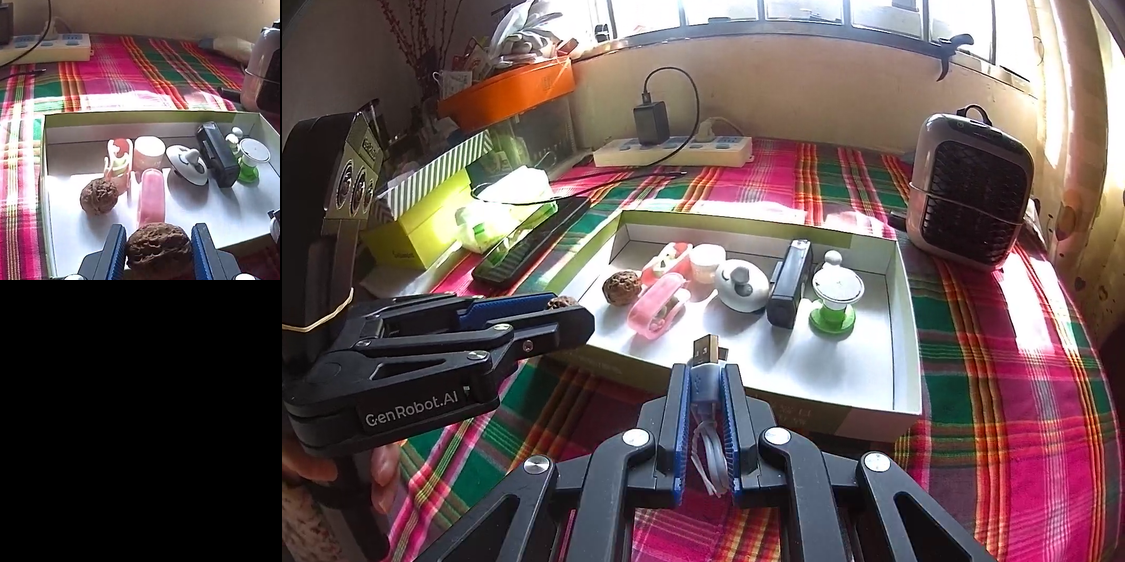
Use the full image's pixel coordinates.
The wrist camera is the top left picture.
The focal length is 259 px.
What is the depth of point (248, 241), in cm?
16.1
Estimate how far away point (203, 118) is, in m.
0.270
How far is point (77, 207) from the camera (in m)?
0.189
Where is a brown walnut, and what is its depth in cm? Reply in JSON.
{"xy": [158, 249], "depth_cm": 11.0}
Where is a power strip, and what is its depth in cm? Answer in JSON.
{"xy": [16, 50], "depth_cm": 32.3}
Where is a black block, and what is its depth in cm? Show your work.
Position in the image: (217, 155)
Edges: (205, 162), (230, 147)
Apparent size = √((230 − 205)² + (162 − 147)²) = 29 px
Physical size ≈ 2.7 cm
Distance = focal length × physical size ÷ apparent size = 259 × 2.7 ÷ 29 = 24.1 cm
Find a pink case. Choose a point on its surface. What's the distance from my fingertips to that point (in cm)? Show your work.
Where the fingertips would meet: at (157, 233), depth ≈ 13.1 cm
Pink case: at (152, 195), depth ≈ 18.5 cm
Forward = object depth − fingertip depth = 18.5 − 13.1 = 5.4 cm
Right of the fingertips ≈ -0.4 cm
Down from the fingertips ≈ -1.3 cm
Straight-line distance = √(forward² + right² + down²) = √(5.4² + (-0.4)² + (-1.3)²) = 5.6 cm
